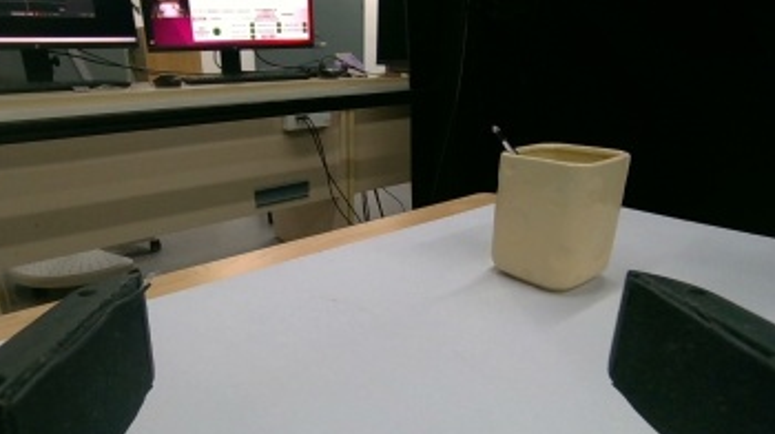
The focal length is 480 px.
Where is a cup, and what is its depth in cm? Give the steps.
Location: (561, 180)
Opposite edges: (494, 210), (615, 222)
Apparent span = √((615 − 494)² + (222 − 210)²) = 122 px
Actual span ≈ 9.8 cm
Depth = focal length × actual span ÷ apparent span = 480 × 9.8 ÷ 122 = 38.6 cm
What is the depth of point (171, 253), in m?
2.083
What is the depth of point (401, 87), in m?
1.480
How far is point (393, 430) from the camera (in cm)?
26.1
